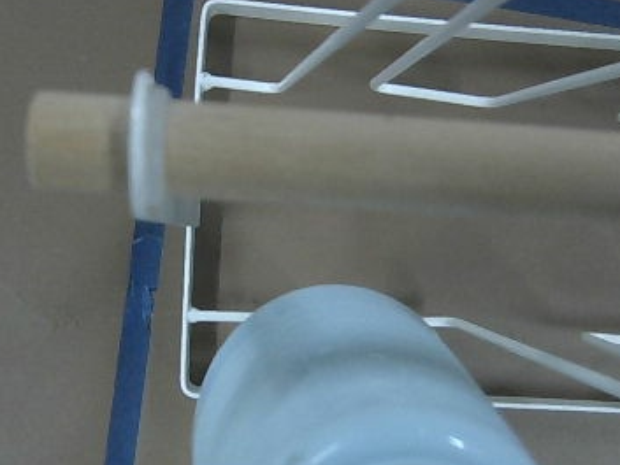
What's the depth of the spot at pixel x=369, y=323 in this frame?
17.0 cm.
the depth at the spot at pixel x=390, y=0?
27.7 cm.
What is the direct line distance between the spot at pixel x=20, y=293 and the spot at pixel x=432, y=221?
14.2 cm.
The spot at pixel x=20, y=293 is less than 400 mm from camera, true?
Yes.
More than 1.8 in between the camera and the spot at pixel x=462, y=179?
Yes.
